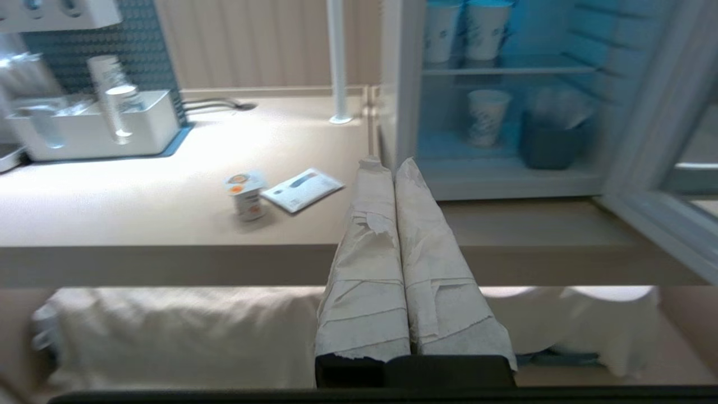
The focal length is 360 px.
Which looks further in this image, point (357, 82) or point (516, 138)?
point (357, 82)

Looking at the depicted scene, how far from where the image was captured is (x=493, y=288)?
2.644 feet

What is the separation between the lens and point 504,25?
2.007 feet

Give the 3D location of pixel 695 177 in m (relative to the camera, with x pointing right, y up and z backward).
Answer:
(0.591, 0.045, -0.632)

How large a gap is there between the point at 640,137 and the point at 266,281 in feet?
1.989

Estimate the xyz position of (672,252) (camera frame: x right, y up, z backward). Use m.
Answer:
(0.428, -0.067, -0.491)

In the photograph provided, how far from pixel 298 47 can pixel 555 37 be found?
2.269 ft

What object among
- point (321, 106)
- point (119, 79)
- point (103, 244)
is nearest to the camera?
point (103, 244)

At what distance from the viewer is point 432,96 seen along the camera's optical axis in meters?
0.706

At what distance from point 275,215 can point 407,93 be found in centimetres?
29.5

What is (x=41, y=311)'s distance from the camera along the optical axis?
86.9cm

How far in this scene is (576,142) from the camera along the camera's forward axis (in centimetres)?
58.2

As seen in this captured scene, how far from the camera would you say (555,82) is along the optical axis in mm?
598

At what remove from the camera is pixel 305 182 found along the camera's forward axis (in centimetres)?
69.7

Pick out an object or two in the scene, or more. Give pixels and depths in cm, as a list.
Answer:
- cup [244,196]: 57.8 cm

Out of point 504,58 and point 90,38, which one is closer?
point 504,58

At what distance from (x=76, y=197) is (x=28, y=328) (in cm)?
44.3

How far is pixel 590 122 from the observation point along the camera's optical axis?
1.984 ft
